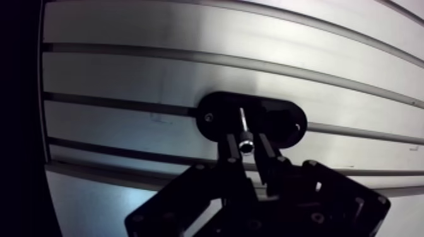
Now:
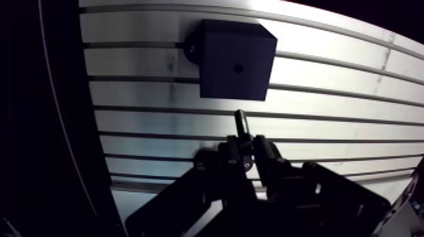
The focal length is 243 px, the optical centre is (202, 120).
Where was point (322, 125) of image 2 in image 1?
[398, 67]
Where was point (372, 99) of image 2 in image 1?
out of view
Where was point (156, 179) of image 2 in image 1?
[123, 157]
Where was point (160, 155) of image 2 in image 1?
[135, 96]
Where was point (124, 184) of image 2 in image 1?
[69, 166]
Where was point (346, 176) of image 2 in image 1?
[418, 174]
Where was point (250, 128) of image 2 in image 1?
[302, 49]
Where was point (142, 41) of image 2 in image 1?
out of view
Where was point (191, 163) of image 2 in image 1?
[192, 121]
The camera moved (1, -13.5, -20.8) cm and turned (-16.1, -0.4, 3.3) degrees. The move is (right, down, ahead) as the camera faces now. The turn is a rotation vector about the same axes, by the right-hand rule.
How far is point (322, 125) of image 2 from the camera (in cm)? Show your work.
In image 1: (398, 67)
Lens distortion: too large to triangulate
Estimated depth ≈ 38.3 cm
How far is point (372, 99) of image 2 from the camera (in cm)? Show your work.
In image 1: out of view, so can't triangulate
Estimated depth ≈ 35.4 cm
